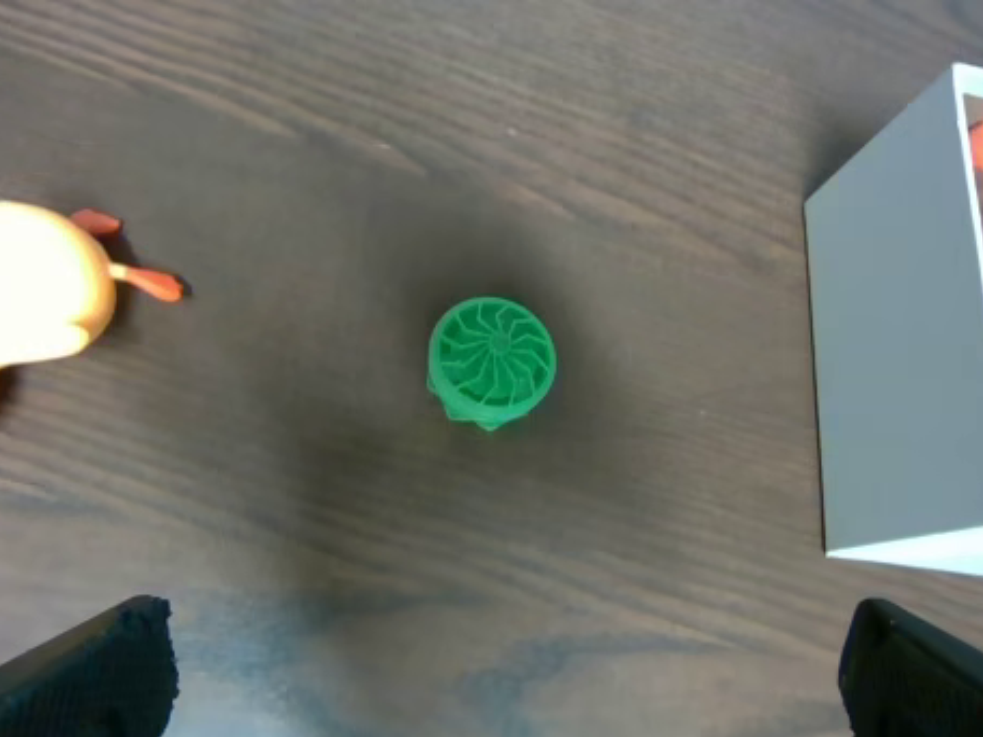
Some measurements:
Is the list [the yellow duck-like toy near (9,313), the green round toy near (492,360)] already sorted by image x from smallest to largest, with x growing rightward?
Yes

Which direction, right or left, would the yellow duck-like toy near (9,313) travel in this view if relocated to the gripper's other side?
Right

